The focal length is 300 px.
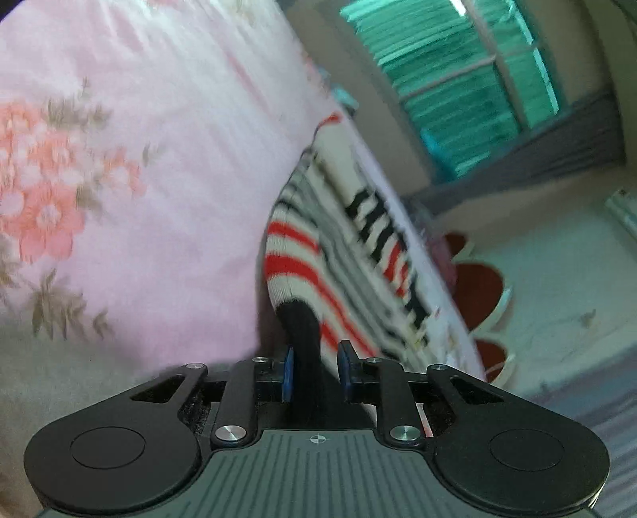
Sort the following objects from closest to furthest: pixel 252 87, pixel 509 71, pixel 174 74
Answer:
pixel 174 74 → pixel 252 87 → pixel 509 71

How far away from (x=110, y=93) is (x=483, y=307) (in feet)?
6.247

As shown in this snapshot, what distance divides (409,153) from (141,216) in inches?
85.96

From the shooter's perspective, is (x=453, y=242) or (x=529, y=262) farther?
(x=453, y=242)

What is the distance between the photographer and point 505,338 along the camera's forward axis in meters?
1.389

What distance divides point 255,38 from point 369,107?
172.8 cm

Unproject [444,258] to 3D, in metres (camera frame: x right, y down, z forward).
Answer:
(0.673, -0.093, 1.480)

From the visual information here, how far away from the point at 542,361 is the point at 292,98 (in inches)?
64.01

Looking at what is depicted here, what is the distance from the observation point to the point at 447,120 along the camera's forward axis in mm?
1888

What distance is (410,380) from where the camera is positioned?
91 millimetres

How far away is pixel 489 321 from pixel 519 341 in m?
0.233

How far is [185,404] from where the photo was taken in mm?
70

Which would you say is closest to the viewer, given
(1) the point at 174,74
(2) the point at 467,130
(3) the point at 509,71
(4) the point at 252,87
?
(1) the point at 174,74

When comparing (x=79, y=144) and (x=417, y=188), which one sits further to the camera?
(x=417, y=188)

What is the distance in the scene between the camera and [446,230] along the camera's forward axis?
7.476 feet

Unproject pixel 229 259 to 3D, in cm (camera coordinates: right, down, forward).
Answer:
(-4.4, -0.8, 14.2)

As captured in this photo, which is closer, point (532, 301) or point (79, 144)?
point (79, 144)

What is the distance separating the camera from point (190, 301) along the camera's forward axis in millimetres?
116

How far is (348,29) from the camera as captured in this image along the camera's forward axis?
142.6 centimetres

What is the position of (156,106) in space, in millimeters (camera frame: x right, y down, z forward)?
(-89, -92, 125)

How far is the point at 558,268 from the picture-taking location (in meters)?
1.455

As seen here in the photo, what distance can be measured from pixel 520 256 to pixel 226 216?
218.4 cm

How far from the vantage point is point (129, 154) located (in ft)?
0.345
